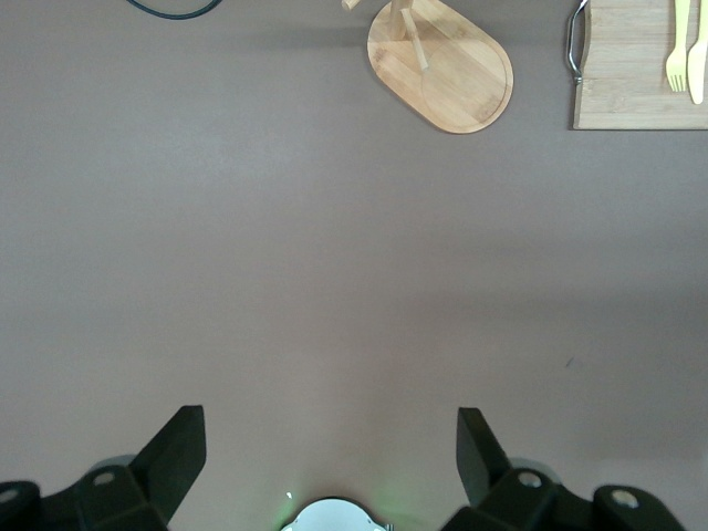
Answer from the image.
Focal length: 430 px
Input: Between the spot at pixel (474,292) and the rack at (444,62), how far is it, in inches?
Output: 13.3 in
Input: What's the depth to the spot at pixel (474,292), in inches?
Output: 26.2 in
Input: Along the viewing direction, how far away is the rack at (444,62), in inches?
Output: 23.4 in
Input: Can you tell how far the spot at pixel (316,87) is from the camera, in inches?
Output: 24.1 in
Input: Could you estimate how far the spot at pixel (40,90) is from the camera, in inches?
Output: 24.4 in
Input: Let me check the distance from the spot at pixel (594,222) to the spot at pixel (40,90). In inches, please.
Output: 33.1 in
